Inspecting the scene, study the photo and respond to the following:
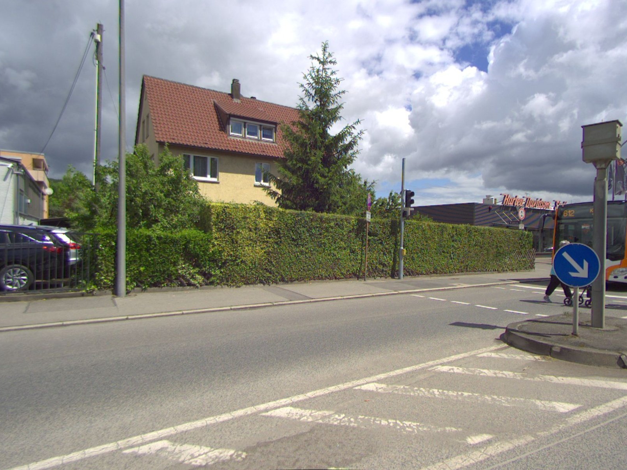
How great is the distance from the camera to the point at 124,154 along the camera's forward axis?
32.7 feet

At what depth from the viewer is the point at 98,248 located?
888 centimetres

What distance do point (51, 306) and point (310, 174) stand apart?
32.8 ft

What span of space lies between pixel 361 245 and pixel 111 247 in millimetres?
7628

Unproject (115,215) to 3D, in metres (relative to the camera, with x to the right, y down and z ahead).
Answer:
(-4.51, -0.43, 8.90)

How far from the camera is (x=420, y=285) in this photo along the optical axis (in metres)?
11.8

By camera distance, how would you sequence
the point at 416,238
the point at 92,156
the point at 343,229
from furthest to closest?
the point at 416,238 → the point at 343,229 → the point at 92,156

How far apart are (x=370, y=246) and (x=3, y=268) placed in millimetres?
10080

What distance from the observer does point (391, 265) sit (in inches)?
555

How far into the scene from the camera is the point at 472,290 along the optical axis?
11.3 m

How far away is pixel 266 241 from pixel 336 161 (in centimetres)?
608

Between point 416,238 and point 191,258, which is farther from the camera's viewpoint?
point 416,238

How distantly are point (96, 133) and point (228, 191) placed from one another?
13825mm

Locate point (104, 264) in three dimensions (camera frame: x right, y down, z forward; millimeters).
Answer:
(-4803, 656, 8961)

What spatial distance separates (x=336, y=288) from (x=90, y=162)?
687 cm

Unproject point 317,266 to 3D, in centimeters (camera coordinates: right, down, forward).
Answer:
(12, 95, 1220)

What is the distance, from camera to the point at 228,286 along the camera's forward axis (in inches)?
416

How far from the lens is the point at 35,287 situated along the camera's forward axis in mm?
8320

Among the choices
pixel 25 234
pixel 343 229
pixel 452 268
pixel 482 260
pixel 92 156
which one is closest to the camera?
pixel 25 234

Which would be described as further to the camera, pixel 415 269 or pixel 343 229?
pixel 415 269

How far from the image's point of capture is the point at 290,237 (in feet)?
38.3

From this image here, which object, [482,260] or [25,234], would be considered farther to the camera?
[482,260]

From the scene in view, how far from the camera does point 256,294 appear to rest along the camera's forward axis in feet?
31.0
